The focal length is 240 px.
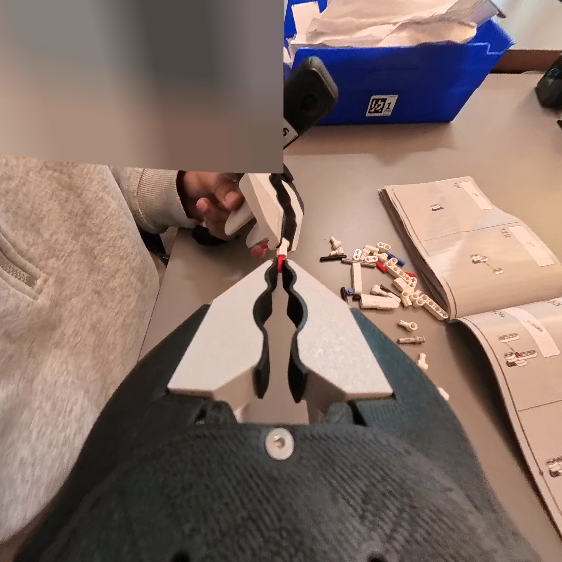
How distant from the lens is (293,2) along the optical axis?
0.398 metres

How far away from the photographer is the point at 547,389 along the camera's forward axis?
0.199 meters

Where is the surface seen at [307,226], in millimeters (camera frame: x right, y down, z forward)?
(34, -69, 303)

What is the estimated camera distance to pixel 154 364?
2.80 inches

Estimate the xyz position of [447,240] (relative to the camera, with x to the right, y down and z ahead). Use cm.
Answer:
(19.0, -4.6, 26.9)

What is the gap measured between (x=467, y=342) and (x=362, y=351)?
230 millimetres

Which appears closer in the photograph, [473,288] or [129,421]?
[129,421]

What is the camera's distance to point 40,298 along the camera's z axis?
0.561ft

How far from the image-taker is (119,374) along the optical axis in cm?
21.5

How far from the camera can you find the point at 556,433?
0.192 m

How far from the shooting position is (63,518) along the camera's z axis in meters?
0.043

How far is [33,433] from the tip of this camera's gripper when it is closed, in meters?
0.205

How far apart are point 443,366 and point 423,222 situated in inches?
6.53

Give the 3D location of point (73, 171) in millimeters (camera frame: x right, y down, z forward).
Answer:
(-168, -89, 191)

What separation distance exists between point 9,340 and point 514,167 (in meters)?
0.589

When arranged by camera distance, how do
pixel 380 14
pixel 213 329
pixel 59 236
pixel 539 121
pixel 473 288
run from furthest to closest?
pixel 539 121 > pixel 380 14 > pixel 473 288 > pixel 59 236 > pixel 213 329

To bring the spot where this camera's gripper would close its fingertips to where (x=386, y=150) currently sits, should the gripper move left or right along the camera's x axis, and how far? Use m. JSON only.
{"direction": "right", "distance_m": 0.164}

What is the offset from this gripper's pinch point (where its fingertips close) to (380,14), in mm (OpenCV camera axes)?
(128, -328, 151)

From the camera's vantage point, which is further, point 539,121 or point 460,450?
point 539,121

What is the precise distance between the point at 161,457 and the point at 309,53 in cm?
41.8

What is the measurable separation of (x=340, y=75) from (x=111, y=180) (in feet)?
1.066

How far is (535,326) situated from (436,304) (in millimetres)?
78

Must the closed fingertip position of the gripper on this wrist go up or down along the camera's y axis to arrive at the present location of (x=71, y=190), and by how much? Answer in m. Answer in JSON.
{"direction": "up", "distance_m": 0.059}

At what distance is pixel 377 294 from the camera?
0.852 feet

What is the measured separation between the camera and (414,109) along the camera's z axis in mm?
372

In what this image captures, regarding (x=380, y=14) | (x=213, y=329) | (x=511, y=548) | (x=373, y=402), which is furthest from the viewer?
(x=380, y=14)

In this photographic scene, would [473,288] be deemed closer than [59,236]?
No
